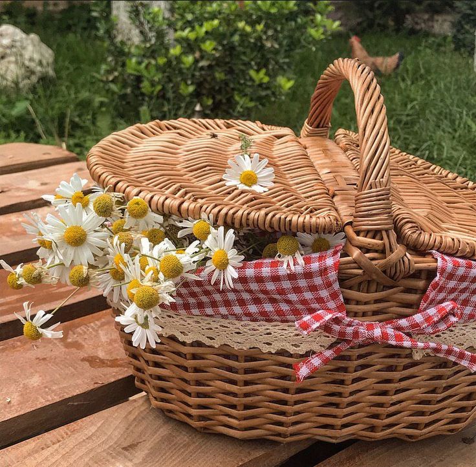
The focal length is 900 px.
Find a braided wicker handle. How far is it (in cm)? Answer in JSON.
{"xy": [370, 167], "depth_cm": 64.9}
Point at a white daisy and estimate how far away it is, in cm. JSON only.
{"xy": [77, 235], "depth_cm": 62.8}
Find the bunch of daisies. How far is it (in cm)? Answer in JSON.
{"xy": [145, 249], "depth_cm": 62.4}
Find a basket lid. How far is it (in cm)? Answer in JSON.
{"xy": [202, 167], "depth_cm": 71.4}
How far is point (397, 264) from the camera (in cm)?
63.1
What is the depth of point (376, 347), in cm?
66.9
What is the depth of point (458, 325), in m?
0.683
